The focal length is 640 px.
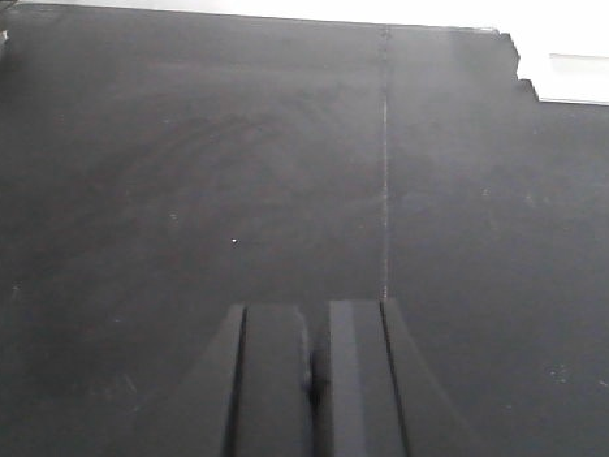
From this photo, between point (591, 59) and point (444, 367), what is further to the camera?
point (591, 59)

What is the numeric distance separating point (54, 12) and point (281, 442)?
0.78 meters

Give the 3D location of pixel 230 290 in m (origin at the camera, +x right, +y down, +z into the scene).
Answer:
(-0.041, 0.035, 0.358)

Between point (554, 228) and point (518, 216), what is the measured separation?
0.077 ft

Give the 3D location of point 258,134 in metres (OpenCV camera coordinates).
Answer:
(-0.037, -0.076, 0.510)

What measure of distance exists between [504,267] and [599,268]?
5.6cm

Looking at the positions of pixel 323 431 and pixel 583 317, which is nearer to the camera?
pixel 323 431

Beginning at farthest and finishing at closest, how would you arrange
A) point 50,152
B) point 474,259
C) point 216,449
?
point 50,152 → point 474,259 → point 216,449

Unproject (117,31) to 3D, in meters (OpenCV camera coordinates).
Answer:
(-0.207, -0.218, 0.698)

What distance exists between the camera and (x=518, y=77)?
605 millimetres

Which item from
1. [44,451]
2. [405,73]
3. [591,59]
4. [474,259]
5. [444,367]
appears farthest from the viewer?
[405,73]

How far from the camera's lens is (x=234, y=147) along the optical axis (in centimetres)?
49.3

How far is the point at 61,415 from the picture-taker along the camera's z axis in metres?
0.29

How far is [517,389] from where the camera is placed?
0.30 metres

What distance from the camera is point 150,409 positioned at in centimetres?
29.2

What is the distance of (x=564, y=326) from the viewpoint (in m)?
0.34

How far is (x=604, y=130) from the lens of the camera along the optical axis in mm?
528

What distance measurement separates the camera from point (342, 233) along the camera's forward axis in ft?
1.33

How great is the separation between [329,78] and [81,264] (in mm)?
326

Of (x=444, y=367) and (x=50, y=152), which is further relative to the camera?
(x=50, y=152)

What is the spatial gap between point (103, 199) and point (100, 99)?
0.16m

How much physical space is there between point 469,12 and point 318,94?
10.65 inches

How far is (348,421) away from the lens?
0.08 m
